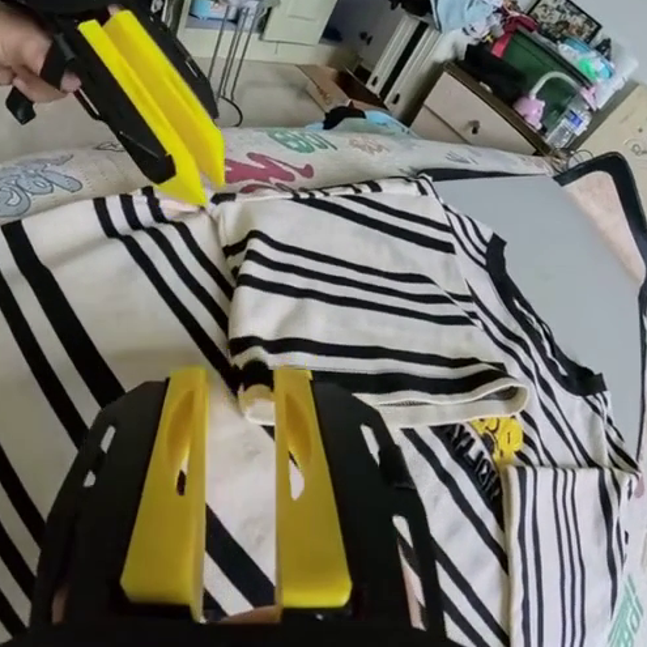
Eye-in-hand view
additional distance the point at <455, 179> beyond the point at <245, 183> (cm): 24.8
camera depth of the point at <289, 547> (cm): 6.1
which nearer the point at <147, 225> or the point at <175, 405>: point at <175, 405>
the point at <255, 374> vs the point at <290, 608> nearer: point at <290, 608>
distance from the point at <175, 405> to the point at <255, 374> (cm): 9.0
line length the point at <245, 183> to the point at <455, 179> (cm): 38.7
